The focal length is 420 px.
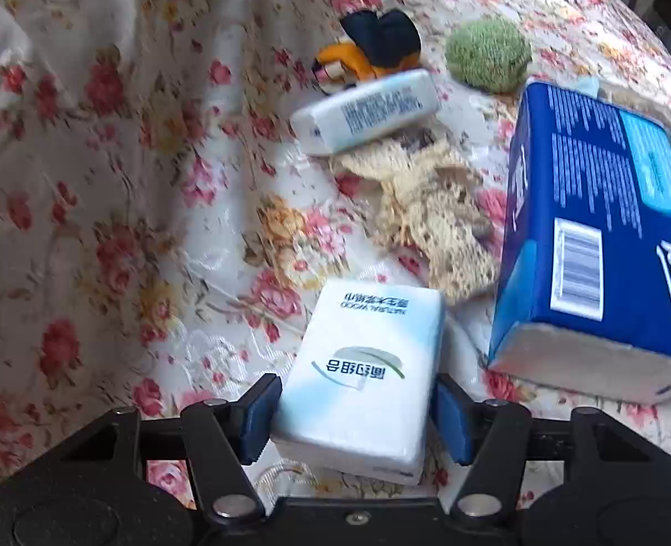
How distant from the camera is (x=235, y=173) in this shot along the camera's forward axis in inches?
7.71

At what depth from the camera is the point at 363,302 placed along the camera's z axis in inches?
5.91

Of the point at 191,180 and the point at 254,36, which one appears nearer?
the point at 191,180

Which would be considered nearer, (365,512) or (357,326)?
(365,512)

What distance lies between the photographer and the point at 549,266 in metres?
0.130

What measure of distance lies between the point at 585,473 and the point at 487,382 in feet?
0.336

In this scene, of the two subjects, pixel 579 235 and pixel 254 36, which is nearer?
pixel 579 235

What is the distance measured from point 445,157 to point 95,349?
0.187 m

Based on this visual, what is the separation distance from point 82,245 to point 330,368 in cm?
11.2

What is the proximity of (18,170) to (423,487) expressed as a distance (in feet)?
0.637

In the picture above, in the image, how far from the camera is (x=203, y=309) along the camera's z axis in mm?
183

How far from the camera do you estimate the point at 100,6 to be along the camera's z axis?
133 millimetres

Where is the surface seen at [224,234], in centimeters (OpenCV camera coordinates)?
(-5.2, -1.8, 18.9)

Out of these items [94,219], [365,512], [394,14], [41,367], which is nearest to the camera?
[365,512]

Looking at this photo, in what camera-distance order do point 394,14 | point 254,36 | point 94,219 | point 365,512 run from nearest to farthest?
point 365,512 < point 94,219 < point 254,36 < point 394,14

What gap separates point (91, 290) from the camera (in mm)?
154

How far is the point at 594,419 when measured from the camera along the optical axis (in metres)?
0.082

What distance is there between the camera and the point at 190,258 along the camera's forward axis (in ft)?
0.613

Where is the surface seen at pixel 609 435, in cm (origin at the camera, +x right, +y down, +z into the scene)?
(6.4, 3.8, 7.6)

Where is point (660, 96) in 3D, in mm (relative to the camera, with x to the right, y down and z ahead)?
(295, -167, 269)

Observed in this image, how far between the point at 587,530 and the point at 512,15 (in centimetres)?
44.6

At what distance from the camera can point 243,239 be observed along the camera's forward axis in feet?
0.622

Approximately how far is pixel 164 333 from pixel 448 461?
0.135 meters
